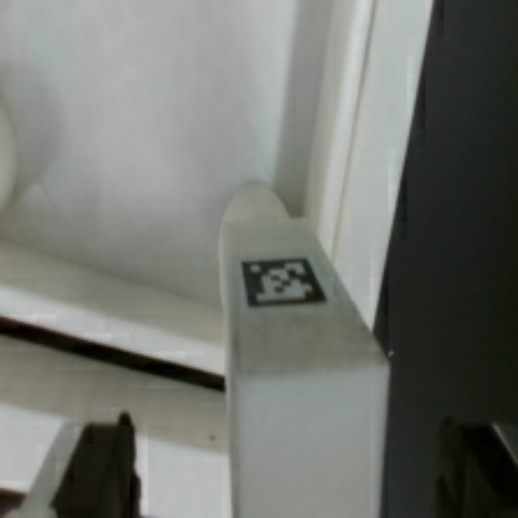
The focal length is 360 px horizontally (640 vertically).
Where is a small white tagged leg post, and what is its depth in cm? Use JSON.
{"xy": [290, 348], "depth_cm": 7.4}
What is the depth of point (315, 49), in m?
0.154
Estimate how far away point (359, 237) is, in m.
0.140
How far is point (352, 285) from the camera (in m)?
0.143
